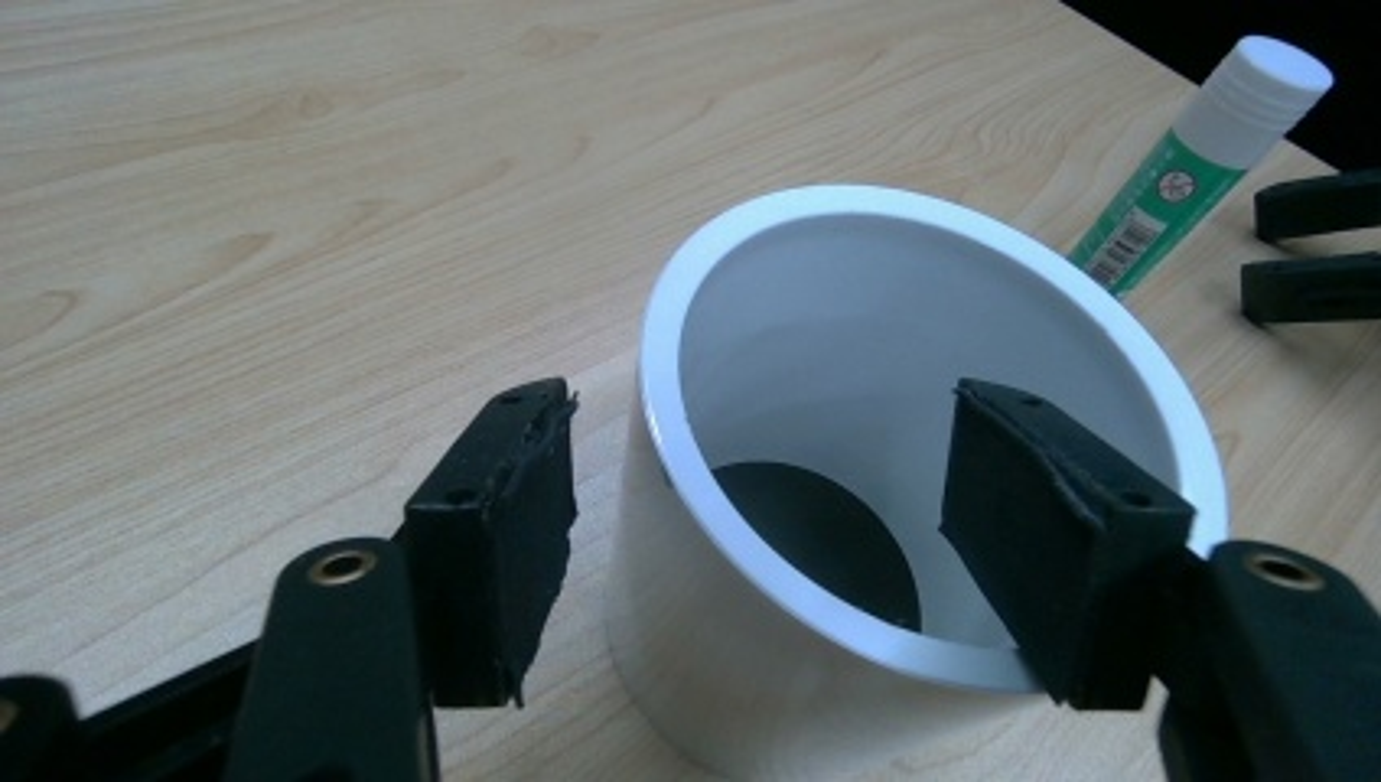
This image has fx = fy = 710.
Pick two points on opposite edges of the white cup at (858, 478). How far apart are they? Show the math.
Actual span ≈ 7.2 cm
Edge pixels: (675, 258), (1033, 689)
Span in pixels = √((1033 − 675)² + (689 − 258)²) = 560 px
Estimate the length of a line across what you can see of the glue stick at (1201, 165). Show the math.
Actual span ≈ 2.5 cm
Edge pixels: (1167, 133), (1228, 191)
Span in pixels = √((1228 − 1167)² + (191 − 133)²) = 84 px
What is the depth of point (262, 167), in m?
0.236
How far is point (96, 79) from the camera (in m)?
0.246
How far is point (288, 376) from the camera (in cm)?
19.2
